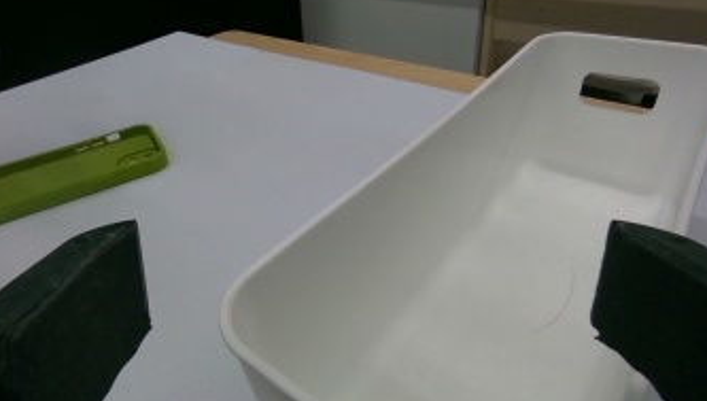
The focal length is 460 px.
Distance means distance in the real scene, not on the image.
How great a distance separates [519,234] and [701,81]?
122 millimetres

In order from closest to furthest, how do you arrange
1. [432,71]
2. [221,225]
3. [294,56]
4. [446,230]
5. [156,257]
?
1. [446,230]
2. [156,257]
3. [221,225]
4. [432,71]
5. [294,56]

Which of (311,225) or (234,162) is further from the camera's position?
(234,162)

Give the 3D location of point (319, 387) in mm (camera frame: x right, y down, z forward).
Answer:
(-14, 76, 187)

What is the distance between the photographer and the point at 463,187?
25.3 cm

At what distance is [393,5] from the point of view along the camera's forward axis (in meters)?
1.566

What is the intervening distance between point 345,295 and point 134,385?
0.369 ft

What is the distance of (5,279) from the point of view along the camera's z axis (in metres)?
0.270

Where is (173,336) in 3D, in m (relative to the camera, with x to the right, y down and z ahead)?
(-0.092, 0.070, 0.230)

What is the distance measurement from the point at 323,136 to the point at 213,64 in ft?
0.853

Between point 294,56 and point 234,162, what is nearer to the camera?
point 234,162

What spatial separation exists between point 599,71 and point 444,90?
189mm

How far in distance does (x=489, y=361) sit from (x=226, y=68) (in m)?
0.470

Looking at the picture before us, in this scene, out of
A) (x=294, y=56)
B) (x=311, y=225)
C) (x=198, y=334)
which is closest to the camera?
(x=311, y=225)

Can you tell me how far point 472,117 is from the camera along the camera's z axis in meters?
0.229

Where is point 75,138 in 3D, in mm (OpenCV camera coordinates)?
(-266, -59, 425)

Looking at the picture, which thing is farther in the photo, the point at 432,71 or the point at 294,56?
the point at 294,56

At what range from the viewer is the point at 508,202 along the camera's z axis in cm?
30.4

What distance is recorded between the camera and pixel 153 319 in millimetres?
241

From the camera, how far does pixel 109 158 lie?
0.386 metres

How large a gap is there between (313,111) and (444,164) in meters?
0.247

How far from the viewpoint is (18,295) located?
61 mm

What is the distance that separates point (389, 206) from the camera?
189 mm
